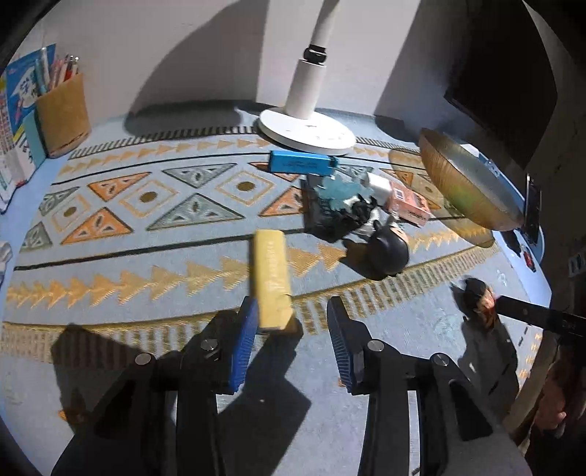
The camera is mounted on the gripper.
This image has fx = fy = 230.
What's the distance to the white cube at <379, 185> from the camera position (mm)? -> 226mm
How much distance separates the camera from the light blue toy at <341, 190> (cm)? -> 19.5cm
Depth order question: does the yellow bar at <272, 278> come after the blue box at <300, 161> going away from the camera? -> No
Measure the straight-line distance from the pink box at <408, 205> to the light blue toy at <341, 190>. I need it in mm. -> 97mm
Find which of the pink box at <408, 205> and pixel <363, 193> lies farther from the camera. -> The pink box at <408, 205>
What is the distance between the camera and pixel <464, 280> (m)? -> 0.205m
